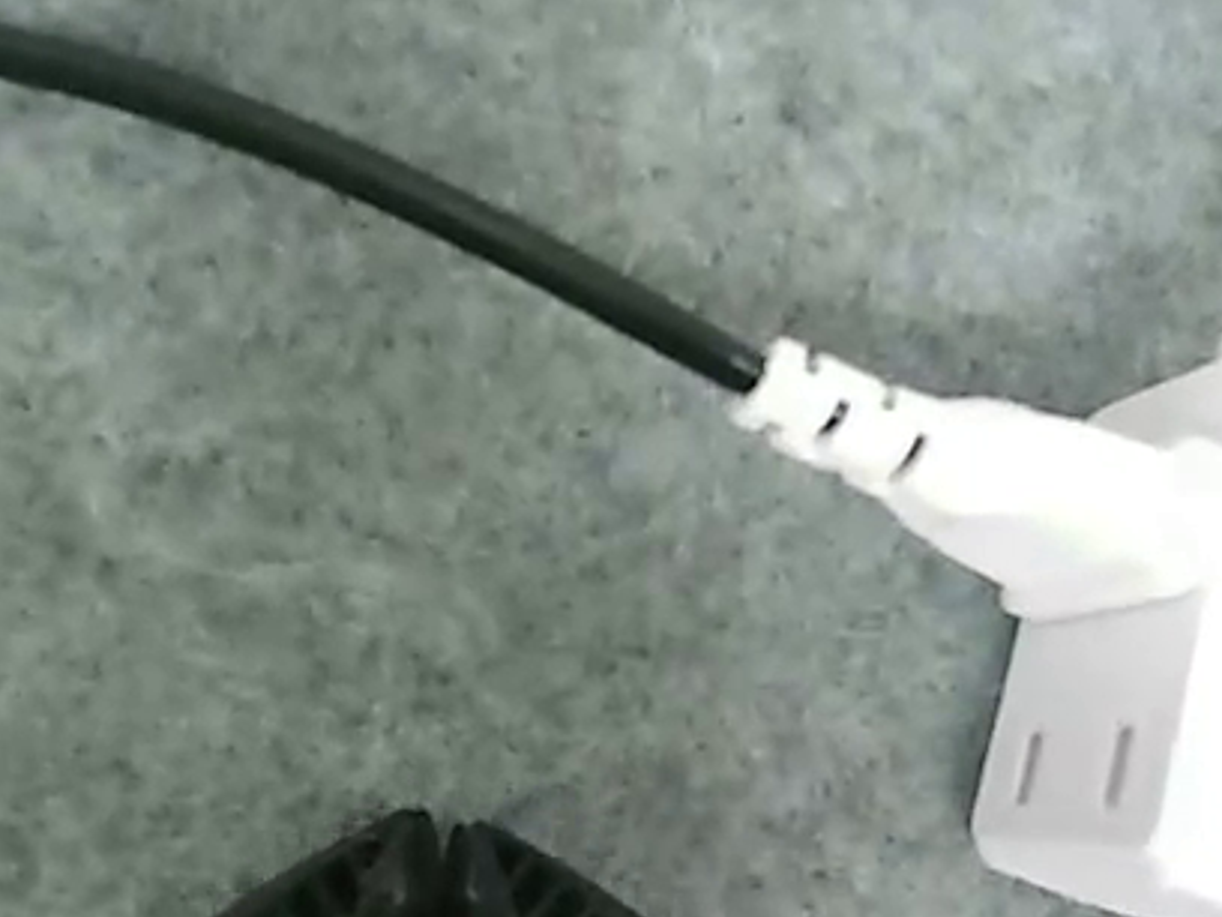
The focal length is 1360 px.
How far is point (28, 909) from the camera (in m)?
0.116
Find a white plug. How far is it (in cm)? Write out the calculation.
Position in the image: (983, 477)
Edge pixels: (766, 440), (1206, 560)
Apparent span = sqrt((1206 - 766)^2 + (560 - 440)^2) = 456 px
Physical span ≈ 3.7 cm
Distance from the camera = focal length * physical span / apparent span = 1360 * 3.7 / 456 = 11.0 cm
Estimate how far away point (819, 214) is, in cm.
13.4
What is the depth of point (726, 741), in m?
0.129
